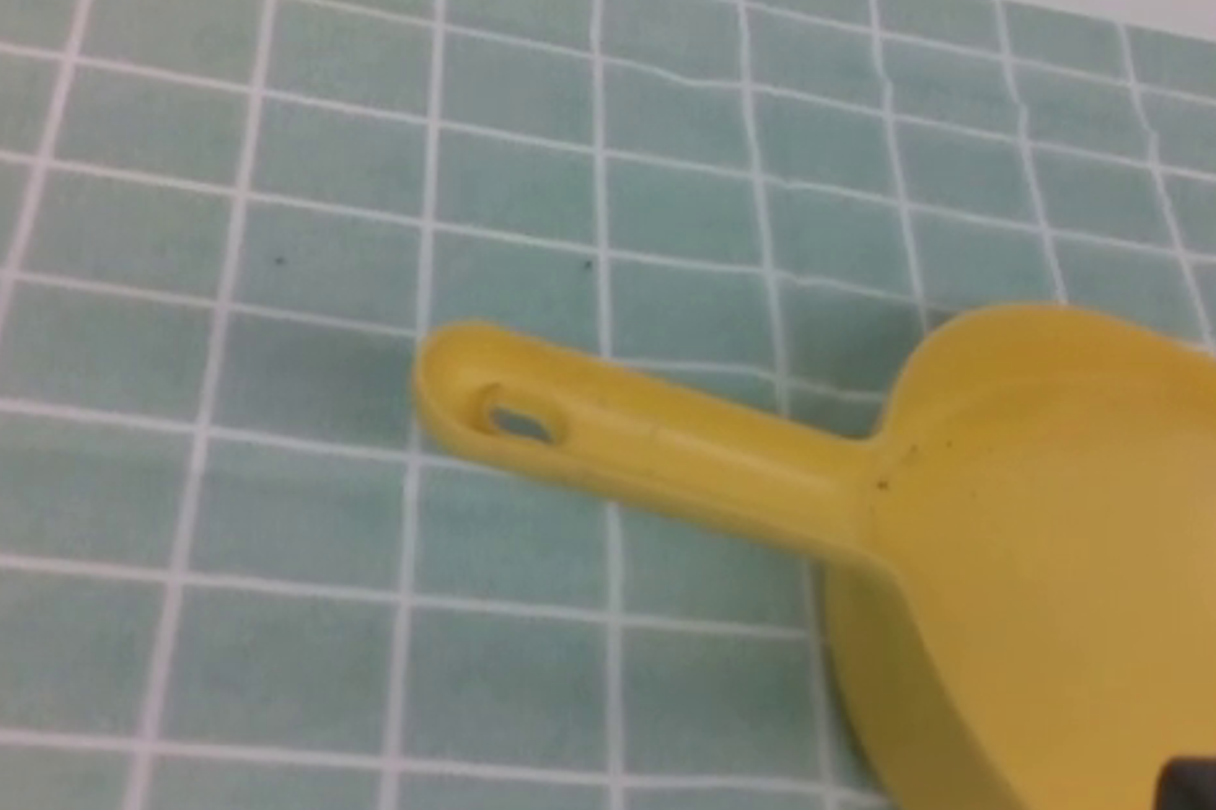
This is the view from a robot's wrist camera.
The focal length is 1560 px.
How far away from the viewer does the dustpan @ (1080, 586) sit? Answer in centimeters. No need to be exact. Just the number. 42
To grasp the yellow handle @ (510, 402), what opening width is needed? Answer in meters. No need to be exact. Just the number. 0.03
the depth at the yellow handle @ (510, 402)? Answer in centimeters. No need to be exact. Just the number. 33
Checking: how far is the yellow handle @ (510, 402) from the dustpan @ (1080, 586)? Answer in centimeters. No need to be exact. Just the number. 18
